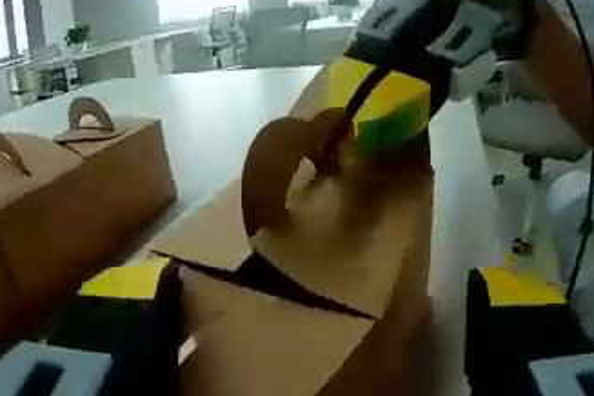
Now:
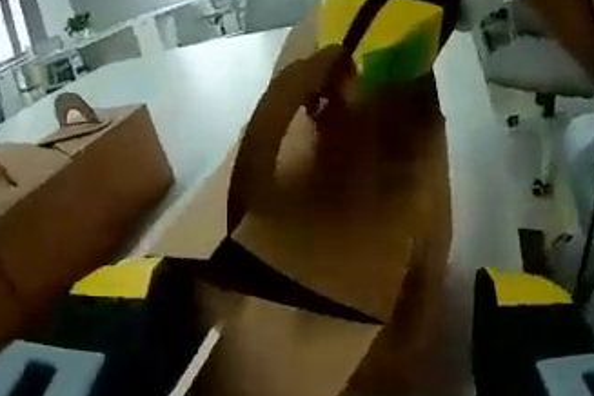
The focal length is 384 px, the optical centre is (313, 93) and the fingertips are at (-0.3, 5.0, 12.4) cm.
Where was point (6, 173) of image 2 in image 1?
[21, 162]
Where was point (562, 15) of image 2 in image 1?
[560, 76]
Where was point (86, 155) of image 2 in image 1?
[97, 159]
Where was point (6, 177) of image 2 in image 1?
[20, 166]
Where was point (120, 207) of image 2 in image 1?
[122, 217]
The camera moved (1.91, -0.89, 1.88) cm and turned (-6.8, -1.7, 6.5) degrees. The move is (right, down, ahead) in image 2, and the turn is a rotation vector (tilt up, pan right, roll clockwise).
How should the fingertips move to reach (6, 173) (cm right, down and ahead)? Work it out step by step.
In image 1: (21, 162)
Lens distortion: too large to triangulate
Depth: about 19.7 cm
Right of the camera: about -21.1 cm
Down from the camera: about 5.5 cm
From the fingertips = (right, down, depth) - fingertips = (-21.1, 5.5, 19.7) - (-0.3, 5.0, 12.4) = (-20.8, 0.5, 7.3) cm
Between the fingers? no
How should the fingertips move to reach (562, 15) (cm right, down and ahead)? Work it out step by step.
In image 1: (560, 76)
Lens distortion: too large to triangulate
Depth: about 23.7 cm
Right of the camera: about 18.4 cm
Down from the camera: about -5.8 cm
From the fingertips = (right, down, depth) - fingertips = (18.4, -5.8, 23.7) - (-0.3, 5.0, 12.4) = (18.7, -10.8, 11.3) cm
Between the fingers? no
